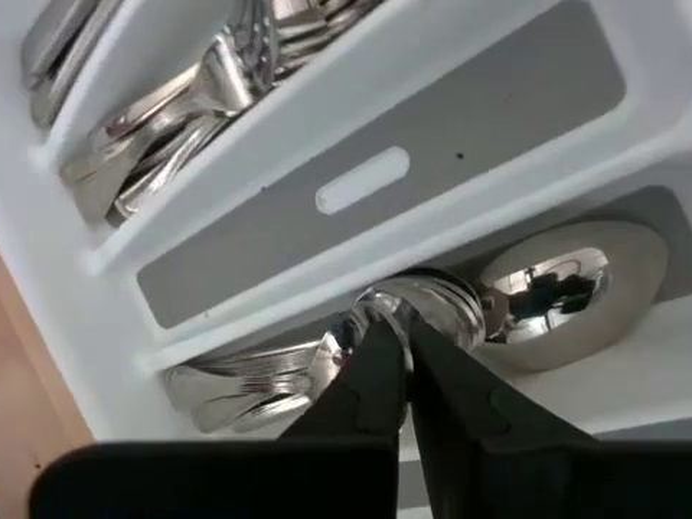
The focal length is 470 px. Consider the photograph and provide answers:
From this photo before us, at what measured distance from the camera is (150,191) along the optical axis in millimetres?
208

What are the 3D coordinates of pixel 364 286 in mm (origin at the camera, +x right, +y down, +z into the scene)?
(6, 8, 145)

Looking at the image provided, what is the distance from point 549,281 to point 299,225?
0.099 m

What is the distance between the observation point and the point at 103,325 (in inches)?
9.26

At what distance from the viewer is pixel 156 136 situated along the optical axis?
0.646ft

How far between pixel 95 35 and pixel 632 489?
0.248 m

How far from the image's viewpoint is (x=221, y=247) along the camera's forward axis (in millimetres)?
216

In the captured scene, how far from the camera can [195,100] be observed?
17.9cm

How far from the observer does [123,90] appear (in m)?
0.198

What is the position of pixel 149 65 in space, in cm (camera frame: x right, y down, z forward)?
(-8.0, -7.9, 18.9)

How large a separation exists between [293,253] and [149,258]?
8.7cm

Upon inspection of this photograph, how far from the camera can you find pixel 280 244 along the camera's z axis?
0.201 m

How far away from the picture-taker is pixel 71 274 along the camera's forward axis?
23.3 centimetres

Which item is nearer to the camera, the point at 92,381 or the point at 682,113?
the point at 682,113

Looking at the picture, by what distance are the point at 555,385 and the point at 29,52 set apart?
277 mm

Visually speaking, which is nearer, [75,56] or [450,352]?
[450,352]

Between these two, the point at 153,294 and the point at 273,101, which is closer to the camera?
the point at 273,101
